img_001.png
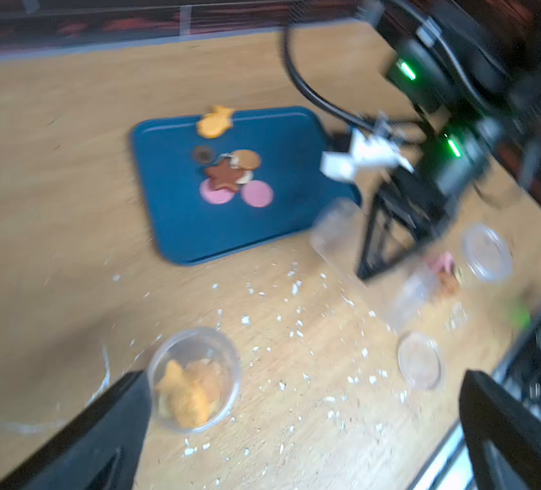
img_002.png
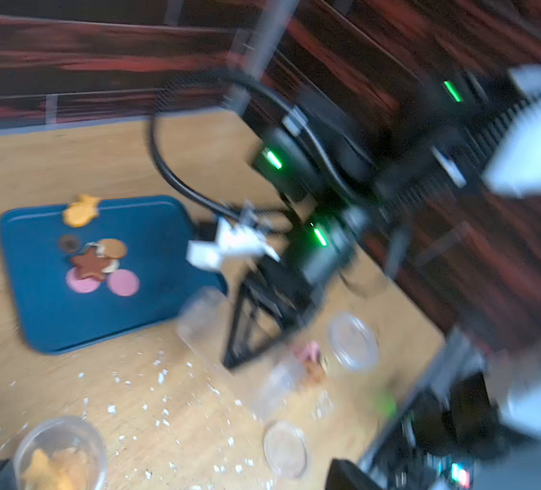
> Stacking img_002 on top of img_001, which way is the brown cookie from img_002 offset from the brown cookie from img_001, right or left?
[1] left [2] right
[1]
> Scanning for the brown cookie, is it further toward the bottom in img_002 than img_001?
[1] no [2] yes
[2]
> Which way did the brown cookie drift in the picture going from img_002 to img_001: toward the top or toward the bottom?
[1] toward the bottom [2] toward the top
[2]
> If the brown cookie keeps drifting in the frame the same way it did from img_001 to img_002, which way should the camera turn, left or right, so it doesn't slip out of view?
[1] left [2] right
[1]
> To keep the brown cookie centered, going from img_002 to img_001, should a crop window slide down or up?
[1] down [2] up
[2]
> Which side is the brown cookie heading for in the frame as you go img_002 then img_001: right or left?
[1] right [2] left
[1]
